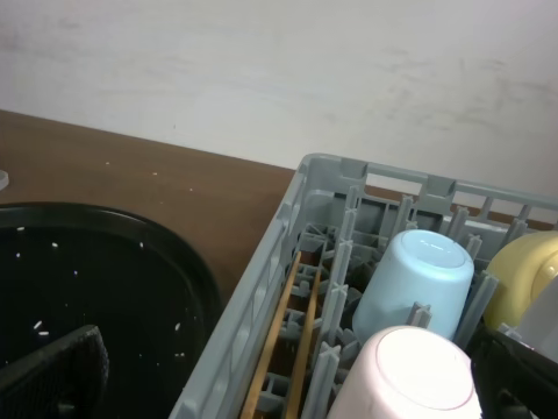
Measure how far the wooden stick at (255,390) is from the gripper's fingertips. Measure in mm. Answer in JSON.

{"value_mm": 178}

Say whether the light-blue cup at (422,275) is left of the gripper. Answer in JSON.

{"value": false}

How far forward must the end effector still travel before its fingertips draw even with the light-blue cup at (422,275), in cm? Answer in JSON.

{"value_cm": 13.1}

